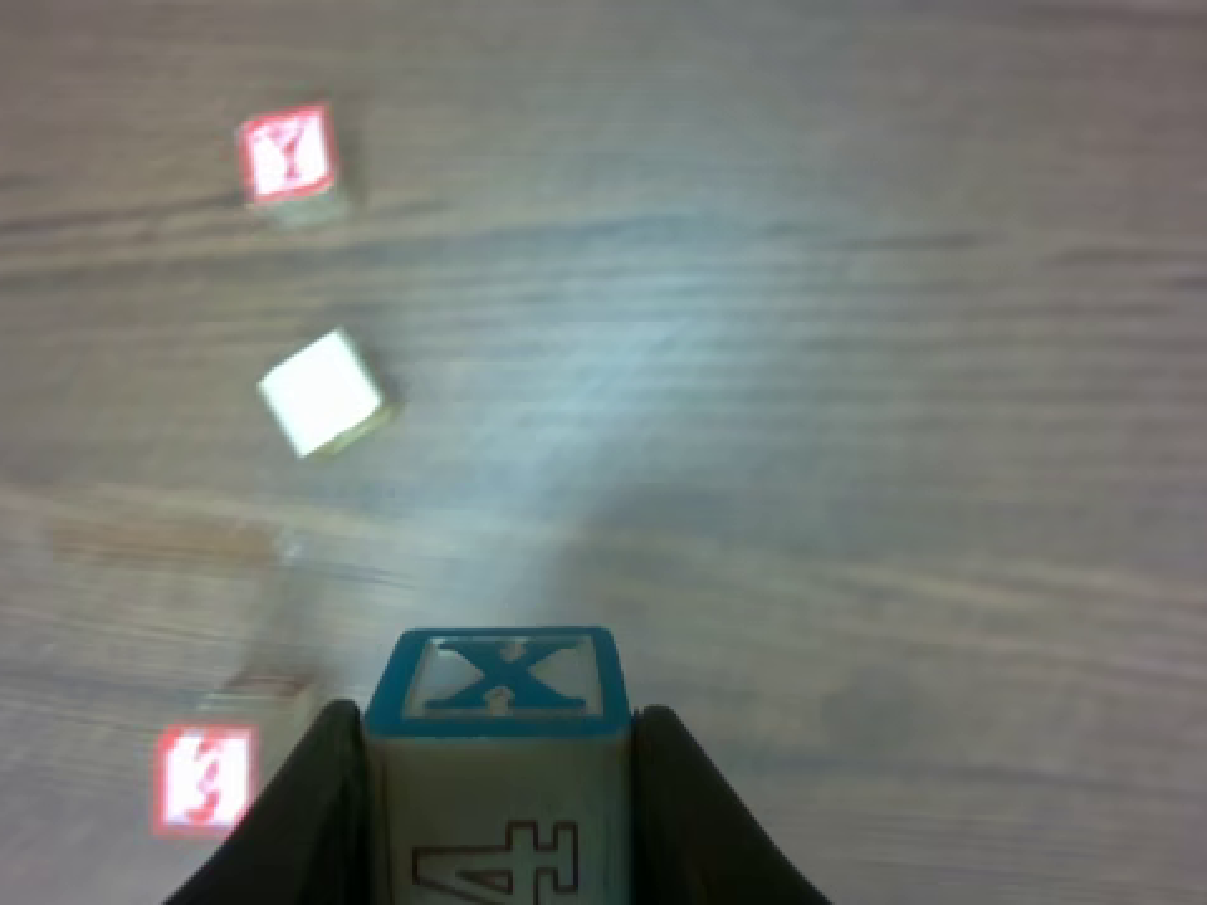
> Scanning this photo from top to bottom, which do you reach first, the red-marked cube at column 202, row 752 or the red-edged cube at column 287, row 139?
the red-edged cube
> If the robot grabbed at the view's centre and missed the red-edged cube at column 287, row 139, which way should the next attempt move, left or right?
left
> Compared with panning left, does panning the camera right carry more or less chance of the red-marked cube at column 202, row 752 blocking the middle of the view?
less
> If y increases upward from the bottom of the image, is the y of the red-marked cube at column 202, row 752 minus the y of the red-edged cube at column 287, row 139 negative or positive?
negative
> To move the red-edged cube at column 287, row 139 toward the middle of the image, do I slide it right or left?
right
